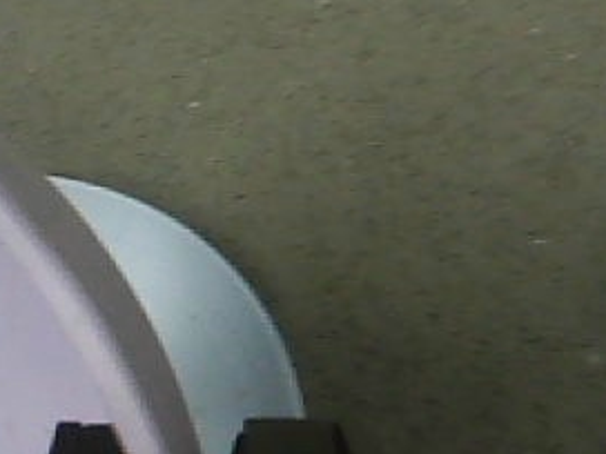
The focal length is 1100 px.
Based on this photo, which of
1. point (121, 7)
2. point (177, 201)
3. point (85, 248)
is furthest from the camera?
point (121, 7)

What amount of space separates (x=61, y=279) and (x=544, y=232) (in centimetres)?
33.2

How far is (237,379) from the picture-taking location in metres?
0.348

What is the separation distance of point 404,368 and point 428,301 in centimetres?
2.8

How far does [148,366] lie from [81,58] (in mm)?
390

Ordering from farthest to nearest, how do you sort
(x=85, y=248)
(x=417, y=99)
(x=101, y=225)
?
1. (x=417, y=99)
2. (x=101, y=225)
3. (x=85, y=248)

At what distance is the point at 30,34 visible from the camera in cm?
48.0

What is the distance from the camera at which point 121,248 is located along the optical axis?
1.249 feet

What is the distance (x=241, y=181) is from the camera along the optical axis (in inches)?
16.71

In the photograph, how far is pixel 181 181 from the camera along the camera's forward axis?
1.395 ft

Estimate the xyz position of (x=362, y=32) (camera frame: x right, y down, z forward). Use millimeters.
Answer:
(25, -84, 474)

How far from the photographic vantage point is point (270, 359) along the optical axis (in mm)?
345

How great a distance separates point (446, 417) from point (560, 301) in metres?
0.061

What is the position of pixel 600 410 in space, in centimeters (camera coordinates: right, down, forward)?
(9.4, 5.8, 36.4)

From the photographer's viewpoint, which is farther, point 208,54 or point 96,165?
point 208,54

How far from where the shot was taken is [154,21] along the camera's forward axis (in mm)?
484

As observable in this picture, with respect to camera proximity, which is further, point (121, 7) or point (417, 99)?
point (121, 7)

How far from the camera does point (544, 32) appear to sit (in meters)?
0.471

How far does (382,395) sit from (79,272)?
0.919 feet

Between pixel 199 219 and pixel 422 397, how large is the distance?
108mm

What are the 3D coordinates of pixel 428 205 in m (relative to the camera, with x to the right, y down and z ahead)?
(0.046, -0.008, 0.415)

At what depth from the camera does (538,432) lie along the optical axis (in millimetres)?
359

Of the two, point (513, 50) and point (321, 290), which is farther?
point (513, 50)
